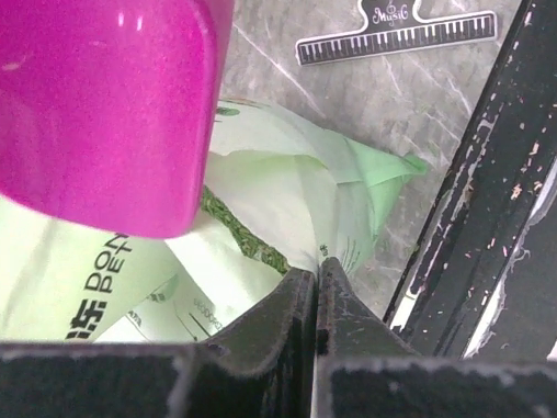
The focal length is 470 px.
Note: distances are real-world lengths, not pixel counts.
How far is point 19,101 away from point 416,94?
0.292 meters

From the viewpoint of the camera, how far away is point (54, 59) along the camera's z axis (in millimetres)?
102

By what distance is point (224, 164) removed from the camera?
18.0 centimetres

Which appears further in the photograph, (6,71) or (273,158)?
(273,158)

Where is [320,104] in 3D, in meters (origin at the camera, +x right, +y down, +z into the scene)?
(0.034, -0.082, 0.370)

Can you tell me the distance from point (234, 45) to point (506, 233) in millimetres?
258

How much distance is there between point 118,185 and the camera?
0.128 m

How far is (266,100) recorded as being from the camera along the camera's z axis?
15.04 inches

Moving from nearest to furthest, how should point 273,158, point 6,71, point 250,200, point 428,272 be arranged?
point 6,71
point 250,200
point 273,158
point 428,272

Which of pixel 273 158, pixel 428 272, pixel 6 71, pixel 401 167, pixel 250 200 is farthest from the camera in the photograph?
pixel 428 272

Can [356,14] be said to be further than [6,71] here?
Yes

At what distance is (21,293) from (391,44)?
0.931 feet

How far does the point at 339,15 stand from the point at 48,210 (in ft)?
0.943

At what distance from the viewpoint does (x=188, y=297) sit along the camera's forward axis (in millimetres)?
205

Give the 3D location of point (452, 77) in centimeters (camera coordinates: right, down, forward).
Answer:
(12.9, -9.8, 33.8)

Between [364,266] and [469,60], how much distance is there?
0.174 m

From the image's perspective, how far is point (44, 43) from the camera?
0.325 feet

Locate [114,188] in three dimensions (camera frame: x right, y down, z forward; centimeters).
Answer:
(-4.2, -0.5, 12.9)

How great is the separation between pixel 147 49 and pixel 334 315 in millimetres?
63

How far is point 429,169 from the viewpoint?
34.9 centimetres

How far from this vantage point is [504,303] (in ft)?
1.099

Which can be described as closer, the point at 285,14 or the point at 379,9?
the point at 379,9

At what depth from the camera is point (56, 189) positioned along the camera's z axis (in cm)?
13.3
